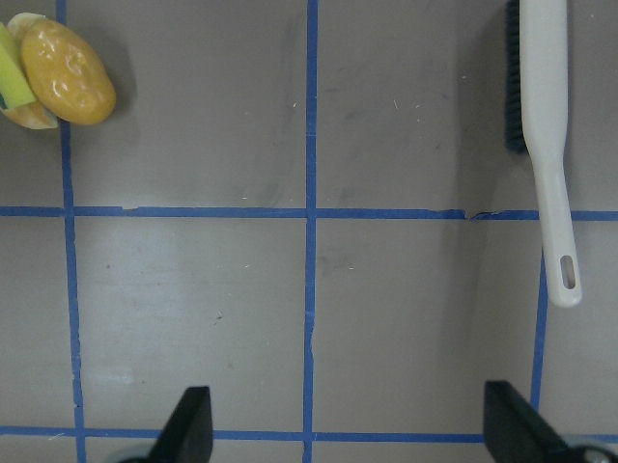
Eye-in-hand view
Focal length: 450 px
1. I need the offset from my fingertips to the handle located at x=561, y=262 along my own left/right, up/down and forward/back axes. (Unit: mm)
right: 196 mm; up: 10 mm; forward: 219 mm
